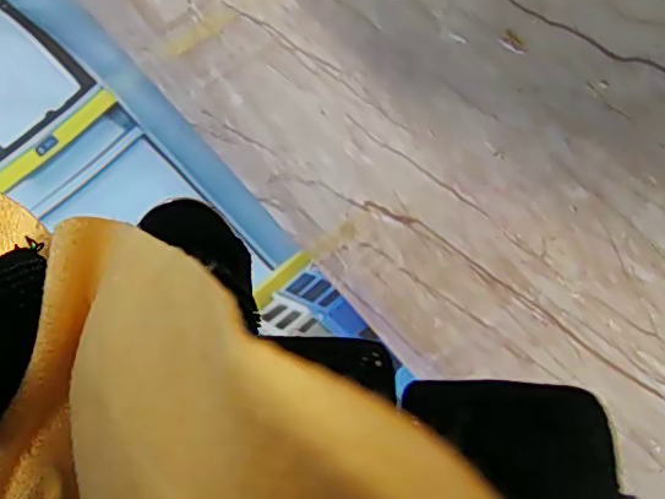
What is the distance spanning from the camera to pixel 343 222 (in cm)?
38.3

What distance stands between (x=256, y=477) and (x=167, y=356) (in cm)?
1.8

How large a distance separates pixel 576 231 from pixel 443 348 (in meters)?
0.176

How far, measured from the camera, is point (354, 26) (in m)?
0.244

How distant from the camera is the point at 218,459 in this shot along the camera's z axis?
2.69 inches

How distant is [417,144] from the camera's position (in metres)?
0.263

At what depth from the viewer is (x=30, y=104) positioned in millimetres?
521

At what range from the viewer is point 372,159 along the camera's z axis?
0.982 ft

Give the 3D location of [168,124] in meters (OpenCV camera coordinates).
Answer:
(-0.128, -0.098, 0.518)

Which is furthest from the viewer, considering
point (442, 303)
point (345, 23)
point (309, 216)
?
point (309, 216)

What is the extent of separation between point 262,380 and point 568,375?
236mm

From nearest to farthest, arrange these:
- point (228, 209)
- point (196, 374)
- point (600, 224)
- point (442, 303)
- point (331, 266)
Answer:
point (196, 374) → point (600, 224) → point (442, 303) → point (331, 266) → point (228, 209)

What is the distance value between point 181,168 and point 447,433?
45.5cm

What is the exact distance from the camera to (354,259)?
40.9 centimetres

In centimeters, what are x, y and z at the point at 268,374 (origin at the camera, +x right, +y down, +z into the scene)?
(-0.7, 1.4, 7.5)

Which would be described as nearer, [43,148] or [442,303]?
[442,303]

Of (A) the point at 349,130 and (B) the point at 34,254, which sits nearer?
(B) the point at 34,254

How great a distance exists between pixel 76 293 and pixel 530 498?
57 millimetres

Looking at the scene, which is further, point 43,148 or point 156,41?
point 43,148

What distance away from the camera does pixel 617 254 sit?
215 mm

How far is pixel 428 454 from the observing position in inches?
2.86

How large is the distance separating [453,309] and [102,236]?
266mm

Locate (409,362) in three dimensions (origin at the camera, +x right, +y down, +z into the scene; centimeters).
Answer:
(4.6, 7.3, 45.5)
